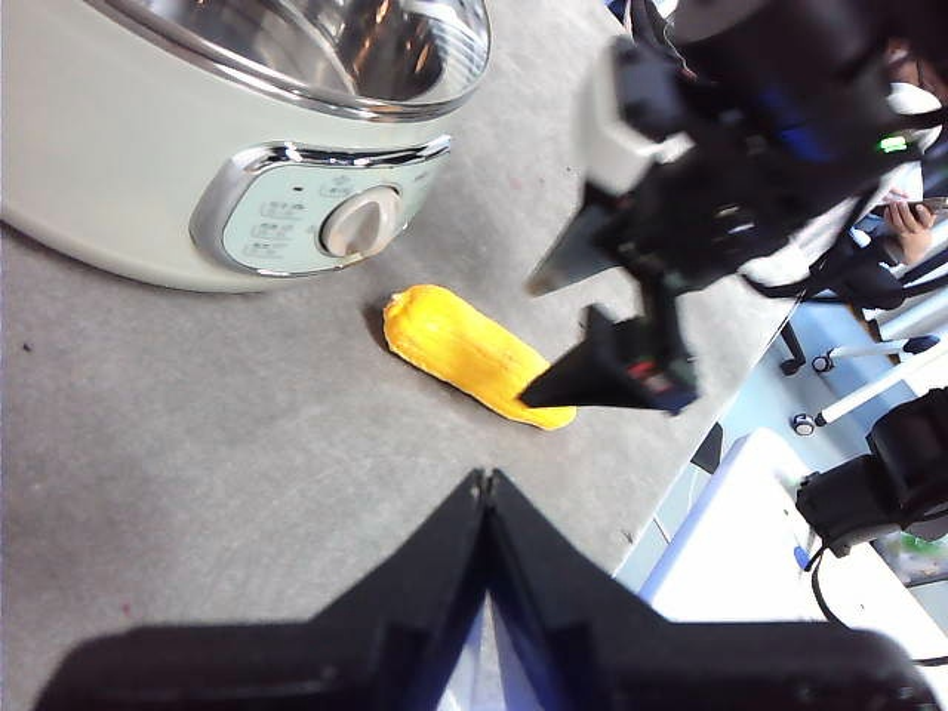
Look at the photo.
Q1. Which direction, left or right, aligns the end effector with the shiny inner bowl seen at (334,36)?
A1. Left.

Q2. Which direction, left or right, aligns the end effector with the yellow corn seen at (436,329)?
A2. Left.

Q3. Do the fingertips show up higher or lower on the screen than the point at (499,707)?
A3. Higher.

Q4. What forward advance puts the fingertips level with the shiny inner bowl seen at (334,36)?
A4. 31.5cm.

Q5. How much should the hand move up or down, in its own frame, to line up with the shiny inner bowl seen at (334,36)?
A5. Up 10.8cm.

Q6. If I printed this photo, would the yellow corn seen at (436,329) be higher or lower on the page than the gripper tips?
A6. Higher.

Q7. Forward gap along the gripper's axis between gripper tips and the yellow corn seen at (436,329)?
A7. 23.7cm.

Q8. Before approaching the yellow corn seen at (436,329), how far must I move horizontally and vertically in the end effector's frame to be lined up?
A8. Left 2.7cm, down 4.4cm.

